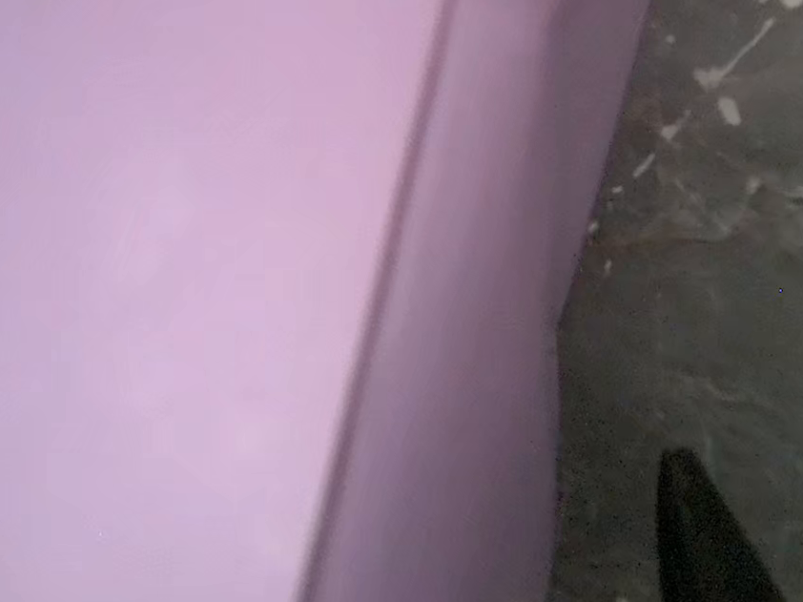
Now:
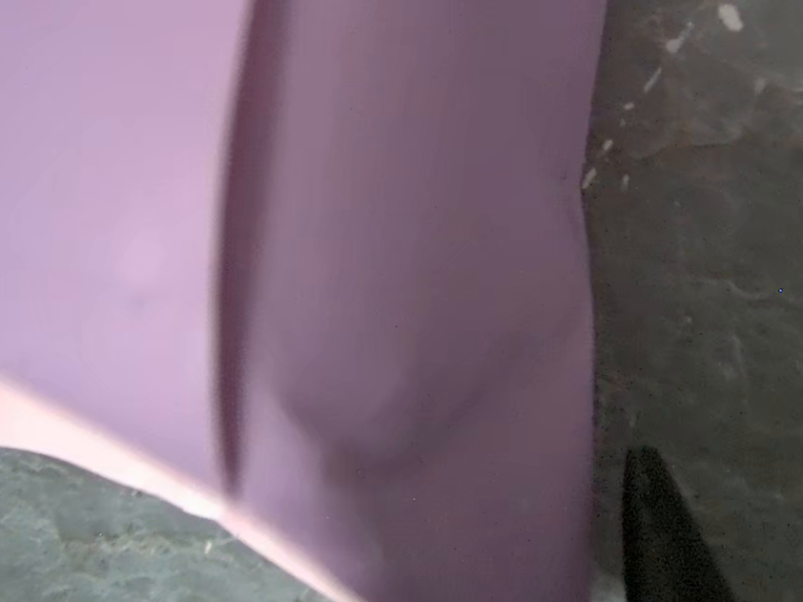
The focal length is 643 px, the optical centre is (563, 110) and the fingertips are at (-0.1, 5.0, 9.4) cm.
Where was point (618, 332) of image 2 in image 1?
[587, 421]
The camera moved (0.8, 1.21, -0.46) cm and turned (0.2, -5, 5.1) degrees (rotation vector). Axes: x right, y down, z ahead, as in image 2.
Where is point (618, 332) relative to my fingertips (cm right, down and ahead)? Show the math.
In image 1: (587, 421)
Lens distortion: small
Without the rotation = (587, 421) rotated by (-0.2, 5, -5.1) degrees = (672, 421)
Shift in y = 421 - 332 = 89 px
Pixels from centre = 421 - 110 = 311 px
Depth = (focal length * move down - pixels from centre * move ahead) / shift = (643 * 1.21 - 311 * (-0.46)) / 89 = (778.03 - (-143.06)) / 89 = 921.09 / 89 = 10.3 cm
Right of the camera ~ 0.9 cm
Down from the camera ~ 3.3 cm
From the fingertips = (right, down, depth) - fingertips = (0.9, 3.3, 10.3) - (-0.1, 5.0, 9.4) = (1.0, -1.7, 0.9) cm
Would the fingertips close on that exact spot? no
